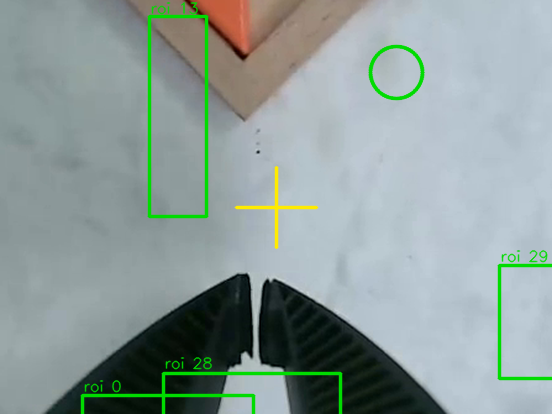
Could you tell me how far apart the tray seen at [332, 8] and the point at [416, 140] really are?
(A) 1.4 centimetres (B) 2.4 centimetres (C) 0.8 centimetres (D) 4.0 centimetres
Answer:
D
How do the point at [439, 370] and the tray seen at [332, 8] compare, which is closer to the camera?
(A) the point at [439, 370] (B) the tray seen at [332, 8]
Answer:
B
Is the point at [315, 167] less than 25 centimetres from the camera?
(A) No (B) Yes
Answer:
B
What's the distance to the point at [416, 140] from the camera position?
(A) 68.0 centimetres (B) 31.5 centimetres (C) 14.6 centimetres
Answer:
C
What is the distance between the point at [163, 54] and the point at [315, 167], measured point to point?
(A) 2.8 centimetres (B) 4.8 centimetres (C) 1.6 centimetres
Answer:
B
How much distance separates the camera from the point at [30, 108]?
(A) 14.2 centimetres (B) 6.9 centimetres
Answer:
A
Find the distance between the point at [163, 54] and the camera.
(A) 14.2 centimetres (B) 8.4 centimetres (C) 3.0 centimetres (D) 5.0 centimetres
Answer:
A
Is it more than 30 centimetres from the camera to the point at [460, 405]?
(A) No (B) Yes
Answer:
A
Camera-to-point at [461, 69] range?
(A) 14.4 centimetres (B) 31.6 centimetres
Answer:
A
